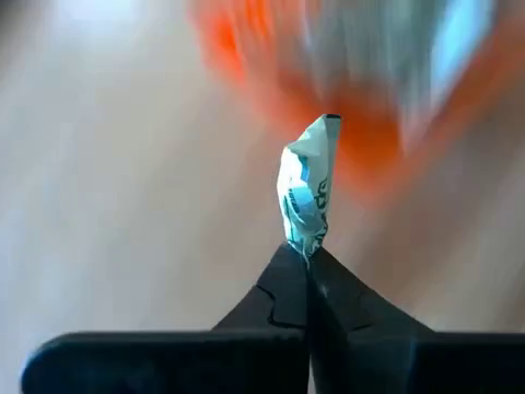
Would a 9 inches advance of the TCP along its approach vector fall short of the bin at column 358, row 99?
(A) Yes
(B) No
(B)
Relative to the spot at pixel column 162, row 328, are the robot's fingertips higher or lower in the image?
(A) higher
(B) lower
(A)
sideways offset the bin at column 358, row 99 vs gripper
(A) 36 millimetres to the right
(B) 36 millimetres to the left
(A)
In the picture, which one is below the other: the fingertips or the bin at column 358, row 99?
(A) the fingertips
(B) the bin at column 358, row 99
(A)
